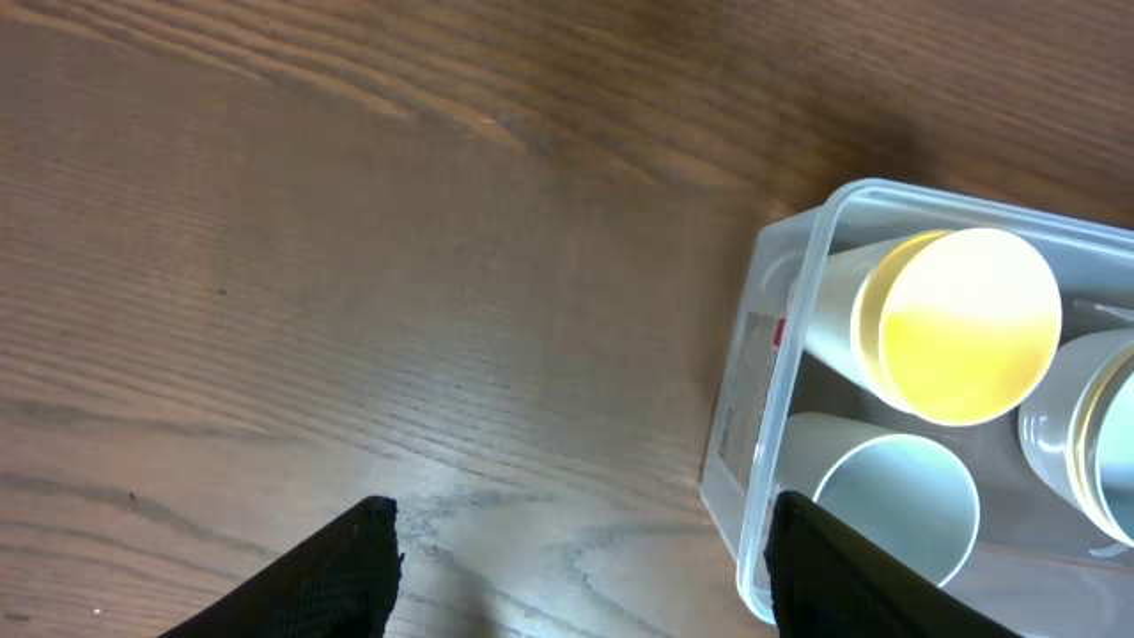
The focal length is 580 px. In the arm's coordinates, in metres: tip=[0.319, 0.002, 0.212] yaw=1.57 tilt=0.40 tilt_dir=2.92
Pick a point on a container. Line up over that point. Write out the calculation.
Container: pixel (1046, 578)
Spot straight below the gripper: (533, 353)
Offset right in the image ≈ 0.319 m
Offset up in the image ≈ -0.141 m
Image right, in the arm's axes = (cos(yaw), sin(yaw)) = (cos(1.57), sin(1.57)) = (0.001, 1.000)
Image up, in the arm's axes = (-sin(yaw), cos(yaw)) = (-1.000, 0.001)
Move = offset right × image right + offset up × image up = 0.319 × (0.001, 1.000) + (-0.141) × (-1.000, 0.001) = (0.141, 0.319) m
Target = tip + move = (0.319, 0.002) + (0.141, 0.319) = (0.460, 0.321) m
Distance to move = √(0.141² + 0.319²) = 0.349 m
Already lined up (within 0.02 m)? 0.349 ≥ 0.02, so no
